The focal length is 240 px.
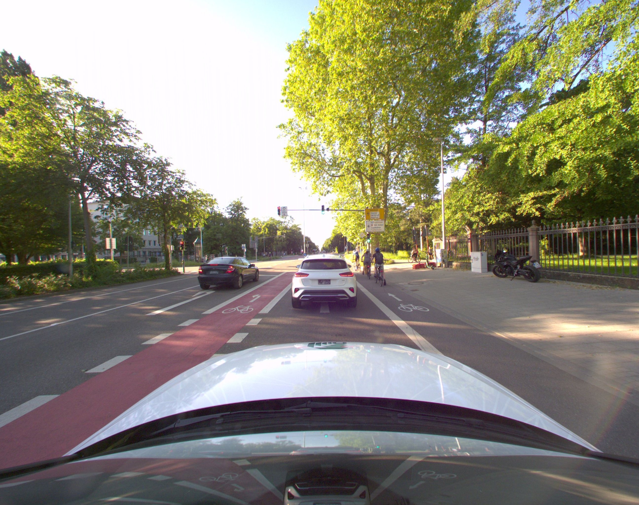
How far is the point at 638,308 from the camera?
4984 millimetres

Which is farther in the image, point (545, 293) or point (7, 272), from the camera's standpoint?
point (7, 272)

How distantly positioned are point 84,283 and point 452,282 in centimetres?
1876

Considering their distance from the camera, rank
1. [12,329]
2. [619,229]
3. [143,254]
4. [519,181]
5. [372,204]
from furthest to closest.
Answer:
[143,254] → [372,204] → [519,181] → [619,229] → [12,329]

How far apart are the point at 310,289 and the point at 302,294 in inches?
11.3

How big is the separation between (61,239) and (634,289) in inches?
1217

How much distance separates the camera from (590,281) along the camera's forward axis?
749cm

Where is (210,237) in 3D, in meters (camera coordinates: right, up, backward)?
(-28.24, 3.26, -59.32)

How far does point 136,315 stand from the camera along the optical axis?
20.2ft

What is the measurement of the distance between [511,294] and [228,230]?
62124 millimetres

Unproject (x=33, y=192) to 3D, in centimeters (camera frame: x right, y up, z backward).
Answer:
(-1567, 313, -1291)

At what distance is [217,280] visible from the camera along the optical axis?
9.75 m

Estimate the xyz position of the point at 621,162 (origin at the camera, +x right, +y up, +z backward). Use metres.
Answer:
(8.37, 2.46, -6.73)

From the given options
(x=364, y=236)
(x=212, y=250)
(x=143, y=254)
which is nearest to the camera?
(x=364, y=236)

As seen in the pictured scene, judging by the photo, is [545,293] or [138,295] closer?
[545,293]

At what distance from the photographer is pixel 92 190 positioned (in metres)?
12.6

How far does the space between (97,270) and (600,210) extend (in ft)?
121

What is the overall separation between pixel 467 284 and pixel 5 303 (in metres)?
18.3

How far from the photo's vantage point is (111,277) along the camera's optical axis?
50.7 feet

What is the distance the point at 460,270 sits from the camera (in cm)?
1324

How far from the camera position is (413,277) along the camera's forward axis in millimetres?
12580

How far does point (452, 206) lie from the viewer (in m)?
15.9

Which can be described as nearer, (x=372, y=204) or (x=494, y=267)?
(x=494, y=267)
